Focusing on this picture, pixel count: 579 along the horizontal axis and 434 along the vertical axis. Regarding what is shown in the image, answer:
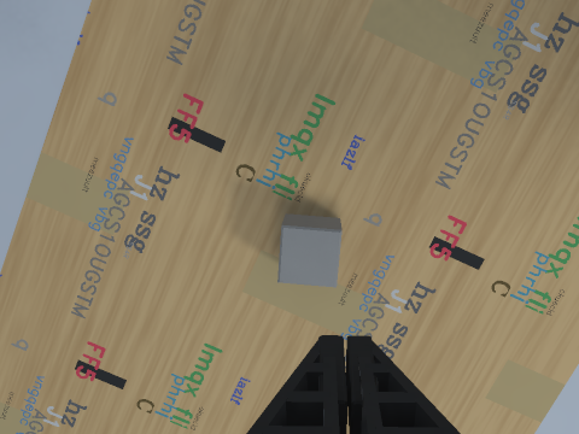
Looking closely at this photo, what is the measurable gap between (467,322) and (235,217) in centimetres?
14.9

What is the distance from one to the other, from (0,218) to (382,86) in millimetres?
231

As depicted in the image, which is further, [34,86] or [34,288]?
[34,288]

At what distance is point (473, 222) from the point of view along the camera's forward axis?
0.906ft

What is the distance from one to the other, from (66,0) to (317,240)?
0.18m

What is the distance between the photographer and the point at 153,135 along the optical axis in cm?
27.8

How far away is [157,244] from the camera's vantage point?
0.956 feet

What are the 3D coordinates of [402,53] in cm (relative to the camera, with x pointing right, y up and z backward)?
(6.0, 8.6, -26.0)

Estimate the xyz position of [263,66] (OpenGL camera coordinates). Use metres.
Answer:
(-0.014, 0.080, -0.266)

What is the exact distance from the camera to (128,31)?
0.27 meters

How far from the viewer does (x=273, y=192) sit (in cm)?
28.0

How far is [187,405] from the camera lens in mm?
312

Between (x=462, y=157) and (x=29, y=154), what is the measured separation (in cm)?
24.2

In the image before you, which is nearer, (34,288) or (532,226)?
(532,226)

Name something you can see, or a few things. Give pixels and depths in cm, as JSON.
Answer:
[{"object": "cube", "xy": [309, 250], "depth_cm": 25.4}]

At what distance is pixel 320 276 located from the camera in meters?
0.26

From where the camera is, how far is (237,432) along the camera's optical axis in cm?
31.4
